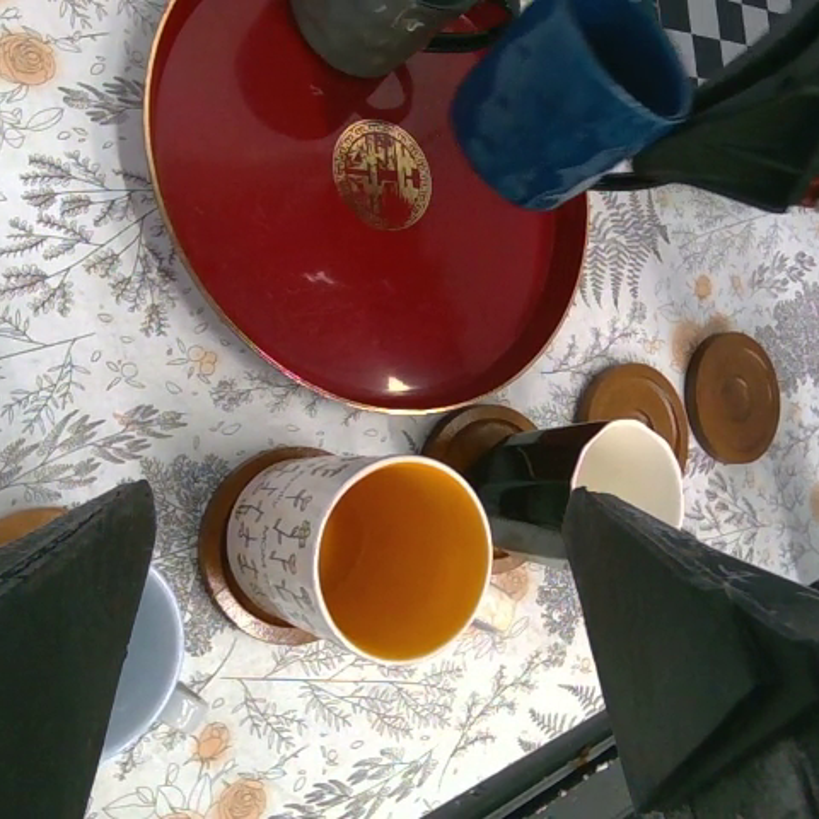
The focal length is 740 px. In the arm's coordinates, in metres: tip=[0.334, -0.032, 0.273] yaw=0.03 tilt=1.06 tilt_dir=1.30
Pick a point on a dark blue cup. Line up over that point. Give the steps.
Dark blue cup: at (572, 94)
Spot straight below the gripper: (129, 504)
Error right in the picture ≈ 0.151 m
Error up in the picture ≈ 0.181 m
Picture right, in the arm's axes = (cos(yaw), sin(yaw)) = (cos(0.03), sin(0.03)) = (1.000, 0.030)
Picture up, in the arm's axes = (-sin(yaw), cos(yaw)) = (-0.030, 1.000)
Move = error right * picture right + error up * picture up = 0.151 * (1.000, 0.030) + 0.181 * (-0.030, 1.000) = (0.146, 0.186) m
Target = tip + move = (0.334, -0.032) + (0.146, 0.186) = (0.480, 0.154) m
Length of the move = sqrt(0.146^2 + 0.186^2) = 0.236 m
Lined up before the move (within 0.02 m)? 0.236 >= 0.02, so no
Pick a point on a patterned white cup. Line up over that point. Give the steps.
Patterned white cup: at (360, 550)
Spot straight below the gripper: (129, 504)
Error right in the picture ≈ 0.116 m
Error up in the picture ≈ -0.025 m
Picture right, in the arm's axes = (cos(yaw), sin(yaw)) = (cos(0.03), sin(0.03)) = (1.000, 0.030)
Picture up, in the arm's axes = (-sin(yaw), cos(yaw)) = (-0.030, 1.000)
Move = error right * picture right + error up * picture up = 0.116 * (1.000, 0.030) + (-0.025) * (-0.030, 1.000) = (0.117, -0.022) m
Target = tip + move = (0.334, -0.032) + (0.117, -0.022) = (0.451, -0.054) m
Length of the move = sqrt(0.117^2 + (-0.022)^2) = 0.119 m
Lined up before the move (within 0.02 m)? 0.119 >= 0.02, so no
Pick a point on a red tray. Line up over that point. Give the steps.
Red tray: at (381, 273)
Spot straight below the gripper: (129, 504)
Error right in the picture ≈ 0.142 m
Error up in the picture ≈ 0.141 m
Picture right, in the arm's axes = (cos(yaw), sin(yaw)) = (cos(0.03), sin(0.03)) = (1.000, 0.030)
Picture up, in the arm's axes = (-sin(yaw), cos(yaw)) = (-0.030, 1.000)
Move = error right * picture right + error up * picture up = 0.142 * (1.000, 0.030) + 0.141 * (-0.030, 1.000) = (0.138, 0.145) m
Target = tip + move = (0.334, -0.032) + (0.138, 0.145) = (0.472, 0.113) m
Length of the move = sqrt(0.138^2 + 0.145^2) = 0.200 m
Lined up before the move (within 0.02 m)? 0.200 >= 0.02, so no
